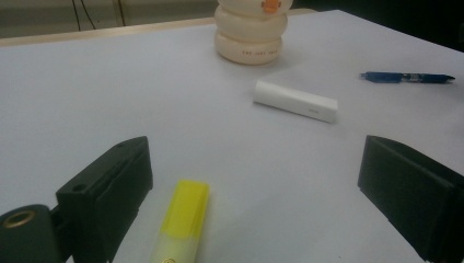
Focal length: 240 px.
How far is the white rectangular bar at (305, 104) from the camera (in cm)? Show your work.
Physical span ≈ 8.8 cm
Edge pixels: (254, 91), (336, 112)
Span in pixels = √((336 − 254)² + (112 − 91)²) = 85 px
Depth = focal length × physical span / span in pixels = 240 × 8.8 / 85 = 24.8 cm
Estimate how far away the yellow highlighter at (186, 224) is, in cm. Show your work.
Physical span ≈ 2.4 cm
Edge pixels: (164, 219), (202, 228)
Span in pixels = √((202 − 164)² + (228 − 219)²) = 39 px
Depth = focal length × physical span / span in pixels = 240 × 2.4 / 39 = 14.8 cm
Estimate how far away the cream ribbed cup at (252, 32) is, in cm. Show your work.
Physical span ≈ 9.3 cm
Edge pixels: (216, 32), (283, 32)
Span in pixels = 283 − 216 = 67 px
Depth = focal length × physical span / span in pixels = 240 × 9.3 / 67 = 33.3 cm
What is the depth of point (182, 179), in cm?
18.6
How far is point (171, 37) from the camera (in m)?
0.390
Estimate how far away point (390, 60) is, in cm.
40.0
